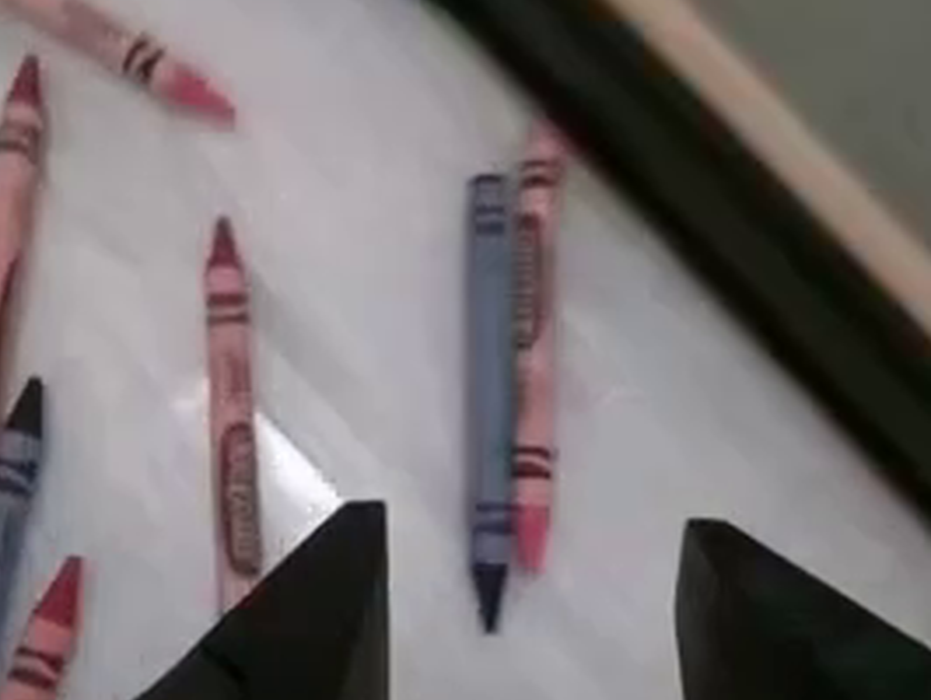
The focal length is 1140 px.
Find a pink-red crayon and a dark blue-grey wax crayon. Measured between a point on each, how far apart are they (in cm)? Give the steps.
Pink-red crayon: at (64, 15), depth ≈ 23.0 cm
Dark blue-grey wax crayon: at (484, 194), depth ≈ 23.0 cm
Offset in the image plane ≈ 9.3 cm
Depth offset = 23.0 − 23.0 = 0.0 cm
Distance = √(offset in the image plane² + depth offset²) = √(9.3² + 0.0²) = 9.3 cm
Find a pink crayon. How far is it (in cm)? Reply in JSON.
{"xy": [19, 141], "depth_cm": 22.3}
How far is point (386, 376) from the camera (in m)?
0.22
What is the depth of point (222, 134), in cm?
23.2
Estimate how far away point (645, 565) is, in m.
0.22
